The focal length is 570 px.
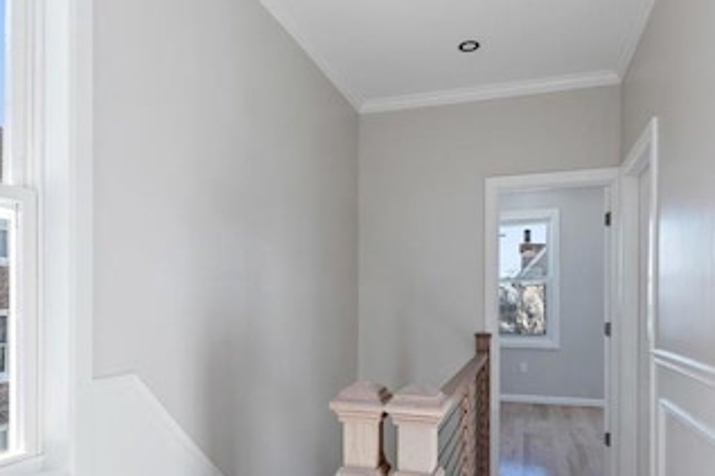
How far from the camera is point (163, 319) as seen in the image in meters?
1.86

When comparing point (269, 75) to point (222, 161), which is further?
point (269, 75)

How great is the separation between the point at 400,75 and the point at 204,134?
1.85 meters

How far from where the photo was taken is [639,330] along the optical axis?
332cm

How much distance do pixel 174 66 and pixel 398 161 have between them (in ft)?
7.50

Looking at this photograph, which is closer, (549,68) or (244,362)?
(244,362)

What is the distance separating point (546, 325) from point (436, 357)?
3.55 meters

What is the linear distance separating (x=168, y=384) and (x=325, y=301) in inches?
65.6

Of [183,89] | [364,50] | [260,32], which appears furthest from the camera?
[364,50]

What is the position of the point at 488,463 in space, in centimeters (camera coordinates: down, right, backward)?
(146, 83, -358)

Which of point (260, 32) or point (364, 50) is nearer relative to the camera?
point (260, 32)

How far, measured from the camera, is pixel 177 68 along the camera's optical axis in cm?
205

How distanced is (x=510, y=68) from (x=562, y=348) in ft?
14.0

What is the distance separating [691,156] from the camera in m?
2.10

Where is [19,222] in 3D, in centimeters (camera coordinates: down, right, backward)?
(-3, -87, -144)

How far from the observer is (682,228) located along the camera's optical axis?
218 centimetres

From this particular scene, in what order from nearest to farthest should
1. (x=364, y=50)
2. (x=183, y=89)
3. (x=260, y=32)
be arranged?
(x=183, y=89) → (x=260, y=32) → (x=364, y=50)

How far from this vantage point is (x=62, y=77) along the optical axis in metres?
1.51

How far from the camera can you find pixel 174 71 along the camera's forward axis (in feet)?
6.69

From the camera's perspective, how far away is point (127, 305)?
169 cm

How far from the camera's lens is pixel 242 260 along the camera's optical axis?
2.44 meters

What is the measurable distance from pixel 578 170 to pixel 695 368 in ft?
6.54

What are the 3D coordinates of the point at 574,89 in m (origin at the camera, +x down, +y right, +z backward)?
(-0.90, 1.33, -3.77)
